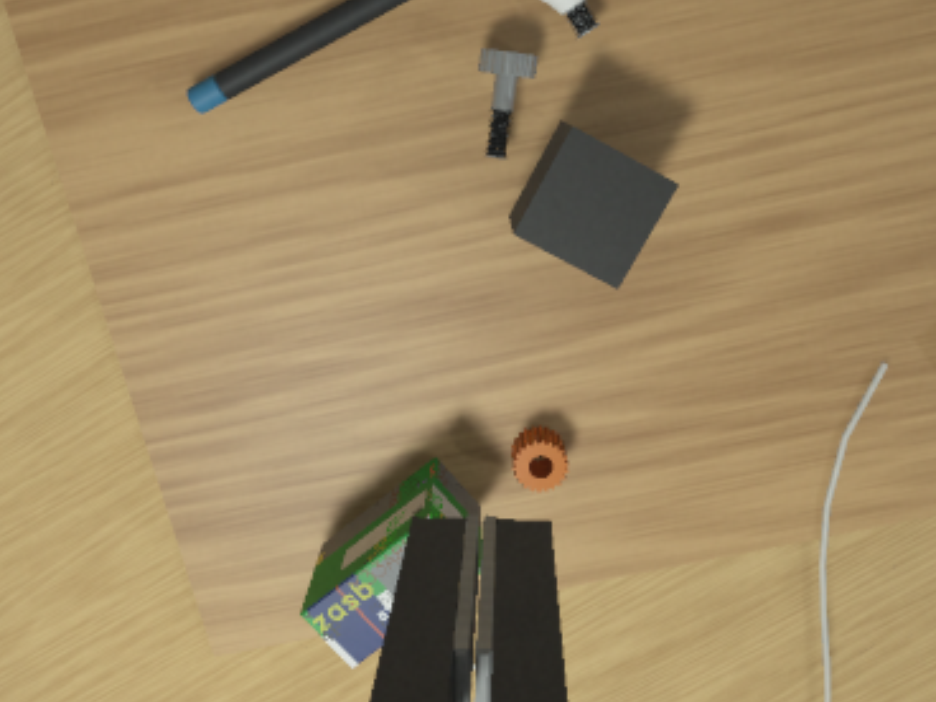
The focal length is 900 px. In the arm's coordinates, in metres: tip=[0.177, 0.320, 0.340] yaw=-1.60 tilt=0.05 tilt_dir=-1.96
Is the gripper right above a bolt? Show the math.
Bolt: at (504, 92)
Where the gripper would land: (475, 231)
Offset right in the picture ≈ 0.012 m
Offset up in the picture ≈ 0.060 m
Picture right, in the arm's axes = (cos(yaw), sin(yaw)) = (cos(-1.60), sin(-1.60)) = (-0.029, -1.000)
Picture up, in the arm's axes = (-sin(yaw), cos(yaw)) = (1.000, -0.029)
Move = offset right × picture right + offset up × picture up = 0.012 × (-0.029, -1.000) + 0.060 × (1.000, -0.029) = (0.060, -0.014) m
New position = tip + move = (0.177, 0.320) + (0.060, -0.014) = (0.237, 0.306) m
Length of the move = √(0.060² + (-0.014)²) = 0.062 m
Lined up (within 0.02 m)? 0.062 ≥ 0.02, so no
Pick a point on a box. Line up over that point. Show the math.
Box: at (375, 560)
Where the gripper would land: (475, 231)
Offset right in the picture ≈ -0.039 m
Offset up in the picture ≈ -0.127 m
Picture right, in the arm's axes = (cos(yaw), sin(yaw)) = (cos(-1.60), sin(-1.60)) = (-0.029, -1.000)
Picture up, in the arm's axes = (-sin(yaw), cos(yaw)) = (1.000, -0.029)
Move = offset right × picture right + offset up × picture up = -0.039 × (-0.029, -1.000) + (-0.127) × (1.000, -0.029) = (-0.126, 0.043) m
New position = tip + move = (0.177, 0.320) + (-0.126, 0.043) = (0.051, 0.363) m
Length of the move = √((-0.126)² + 0.043²) = 0.133 m
Lined up before the move (within 0.02 m)? 0.133 ≥ 0.02, so no
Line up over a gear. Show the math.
Gear: at (540, 469)
Where the gripper would land: (475, 231)
Offset right in the picture ≈ 0.031 m
Offset up in the picture ≈ -0.109 m
Picture right, in the arm's axes = (cos(yaw), sin(yaw)) = (cos(-1.60), sin(-1.60)) = (-0.029, -1.000)
Picture up, in the arm's axes = (-sin(yaw), cos(yaw)) = (1.000, -0.029)
Move = offset right × picture right + offset up × picture up = 0.031 × (-0.029, -1.000) + (-0.109) × (1.000, -0.029) = (-0.110, -0.028) m
New position = tip + move = (0.177, 0.320) + (-0.110, -0.028) = (0.067, 0.292) m
Length of the move = √((-0.110)² + (-0.028)²) = 0.114 m
Lined up before the move (within 0.02 m)? 0.114 ≥ 0.02, so no
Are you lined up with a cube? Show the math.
Cube: at (591, 204)
Where the gripper would land: (475, 231)
Offset right in the picture ≈ 0.045 m
Offset up in the picture ≈ 0.019 m
Picture right, in the arm's axes = (cos(yaw), sin(yaw)) = (cos(-1.60), sin(-1.60)) = (-0.029, -1.000)
Picture up, in the arm's axes = (-sin(yaw), cos(yaw)) = (1.000, -0.029)
Move = offset right × picture right + offset up × picture up = 0.045 × (-0.029, -1.000) + 0.019 × (1.000, -0.029) = (0.018, -0.046) m
New position = tip + move = (0.177, 0.320) + (0.018, -0.046) = (0.195, 0.274) m
Length of the move = √(0.018² + (-0.046)²) = 0.049 m
Lined up (within 0.02 m)? 0.049 ≥ 0.02, so no
